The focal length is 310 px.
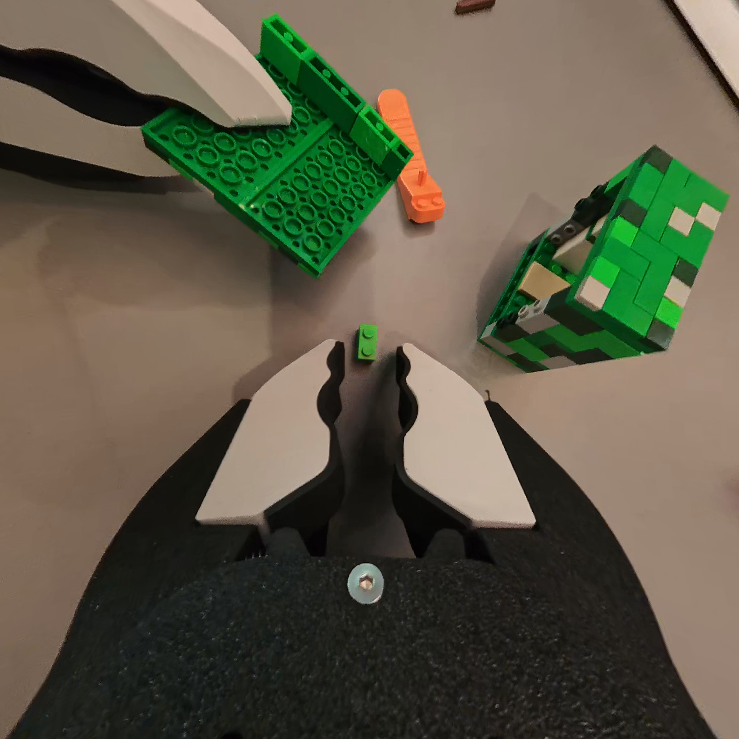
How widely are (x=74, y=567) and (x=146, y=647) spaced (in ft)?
0.40

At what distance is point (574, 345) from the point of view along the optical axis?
0.12 meters

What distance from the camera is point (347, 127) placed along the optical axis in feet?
0.39

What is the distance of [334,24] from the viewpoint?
0.16 meters

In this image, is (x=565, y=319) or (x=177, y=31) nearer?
(x=177, y=31)

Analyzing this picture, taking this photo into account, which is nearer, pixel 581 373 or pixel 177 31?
pixel 177 31

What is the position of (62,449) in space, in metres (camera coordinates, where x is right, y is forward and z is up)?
(-0.124, 0.125, -0.032)

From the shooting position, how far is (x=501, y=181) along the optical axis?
16.9 cm

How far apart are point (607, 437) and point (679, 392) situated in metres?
0.05

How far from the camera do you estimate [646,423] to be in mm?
165

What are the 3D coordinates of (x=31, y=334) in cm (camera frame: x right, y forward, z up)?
(-13.9, 12.8, 1.5)

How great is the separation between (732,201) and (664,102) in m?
0.07

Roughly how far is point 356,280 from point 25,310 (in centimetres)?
13.9

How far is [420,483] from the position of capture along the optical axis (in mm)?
69

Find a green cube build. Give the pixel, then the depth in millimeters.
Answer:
(624,272), 97 millimeters

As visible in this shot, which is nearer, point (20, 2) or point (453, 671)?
point (453, 671)

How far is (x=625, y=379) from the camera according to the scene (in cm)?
16.6

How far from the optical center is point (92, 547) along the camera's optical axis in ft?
0.40

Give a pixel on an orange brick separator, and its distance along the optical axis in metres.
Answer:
(422, 194), 0.148 metres
